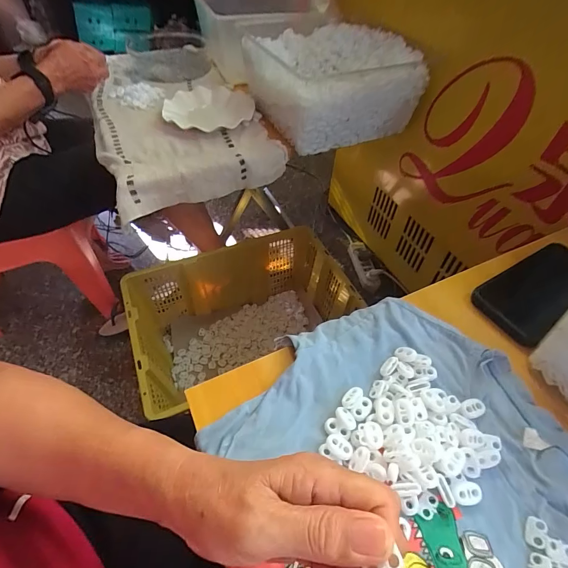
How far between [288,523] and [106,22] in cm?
243.2

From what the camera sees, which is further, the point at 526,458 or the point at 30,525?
the point at 30,525

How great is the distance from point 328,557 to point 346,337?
0.203 meters

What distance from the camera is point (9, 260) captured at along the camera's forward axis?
2.387ft

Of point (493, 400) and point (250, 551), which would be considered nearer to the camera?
point (250, 551)

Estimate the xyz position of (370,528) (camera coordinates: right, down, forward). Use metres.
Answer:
(0.041, 0.115, 0.159)

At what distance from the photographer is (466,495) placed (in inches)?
10.08

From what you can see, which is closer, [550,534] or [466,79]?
[550,534]

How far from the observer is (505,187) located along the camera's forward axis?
1.914 ft

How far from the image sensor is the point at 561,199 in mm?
515

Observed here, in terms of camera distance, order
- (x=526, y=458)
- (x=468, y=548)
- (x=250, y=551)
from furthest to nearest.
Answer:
(x=526, y=458), (x=468, y=548), (x=250, y=551)

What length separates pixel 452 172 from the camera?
0.668 m

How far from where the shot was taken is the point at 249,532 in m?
0.159

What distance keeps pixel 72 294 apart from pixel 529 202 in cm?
118.7

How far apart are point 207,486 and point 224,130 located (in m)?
0.624

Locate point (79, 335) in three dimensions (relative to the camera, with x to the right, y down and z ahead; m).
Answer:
(-0.558, 0.142, 0.927)

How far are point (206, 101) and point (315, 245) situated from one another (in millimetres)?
438

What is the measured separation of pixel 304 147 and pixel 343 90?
0.367 feet

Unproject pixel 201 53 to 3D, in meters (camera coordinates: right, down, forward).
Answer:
(-0.215, -0.600, 0.882)

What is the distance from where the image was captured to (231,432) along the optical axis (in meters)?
0.283

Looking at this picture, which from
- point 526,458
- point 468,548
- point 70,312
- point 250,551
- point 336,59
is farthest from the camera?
point 70,312

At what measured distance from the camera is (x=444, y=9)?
34.12 inches

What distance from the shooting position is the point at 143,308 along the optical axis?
0.839 m
